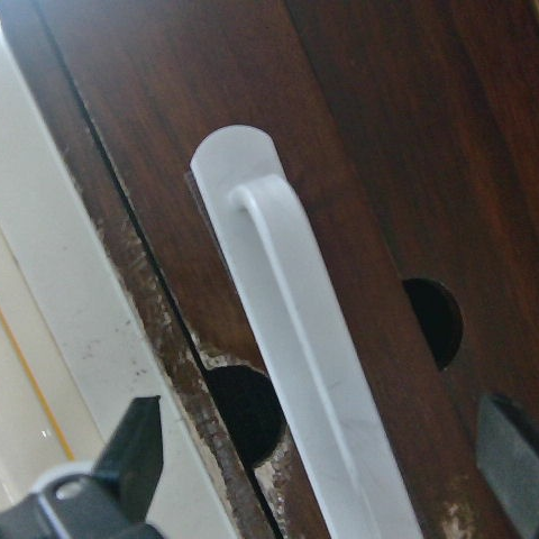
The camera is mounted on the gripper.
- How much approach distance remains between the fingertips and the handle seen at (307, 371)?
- 13 millimetres more.
